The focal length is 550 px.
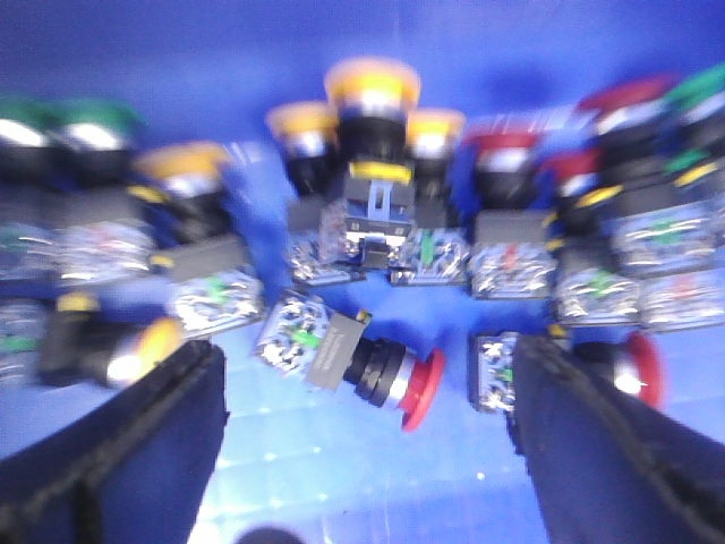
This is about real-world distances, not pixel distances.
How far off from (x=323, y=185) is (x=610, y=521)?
17.4cm

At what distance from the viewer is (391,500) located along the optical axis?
0.821 feet

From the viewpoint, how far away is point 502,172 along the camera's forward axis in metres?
0.238

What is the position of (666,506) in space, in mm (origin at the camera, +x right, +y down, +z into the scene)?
(35, 30, 65)

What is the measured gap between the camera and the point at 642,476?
0.230ft

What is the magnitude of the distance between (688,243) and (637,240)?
0.018 m

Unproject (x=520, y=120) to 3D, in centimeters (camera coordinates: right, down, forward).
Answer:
(7.4, -6.0, 26.4)

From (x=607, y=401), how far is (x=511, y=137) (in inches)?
6.63

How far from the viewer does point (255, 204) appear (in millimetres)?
253

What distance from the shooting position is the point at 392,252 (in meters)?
0.224

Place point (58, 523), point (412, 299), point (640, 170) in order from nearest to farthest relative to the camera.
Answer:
point (58, 523)
point (640, 170)
point (412, 299)

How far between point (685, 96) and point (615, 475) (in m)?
0.225

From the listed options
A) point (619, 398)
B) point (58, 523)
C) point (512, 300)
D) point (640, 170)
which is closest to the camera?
point (58, 523)

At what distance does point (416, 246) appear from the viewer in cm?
23.4

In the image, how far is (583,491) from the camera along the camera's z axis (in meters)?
0.085

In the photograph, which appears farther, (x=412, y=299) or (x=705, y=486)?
(x=412, y=299)

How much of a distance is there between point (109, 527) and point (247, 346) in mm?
182

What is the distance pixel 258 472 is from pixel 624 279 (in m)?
0.179

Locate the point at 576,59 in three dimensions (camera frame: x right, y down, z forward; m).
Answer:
(0.102, -0.090, 0.270)

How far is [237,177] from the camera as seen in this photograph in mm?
255

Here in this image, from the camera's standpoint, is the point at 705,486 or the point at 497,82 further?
the point at 497,82

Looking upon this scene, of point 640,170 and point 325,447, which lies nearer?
point 640,170

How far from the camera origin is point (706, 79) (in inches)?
9.51
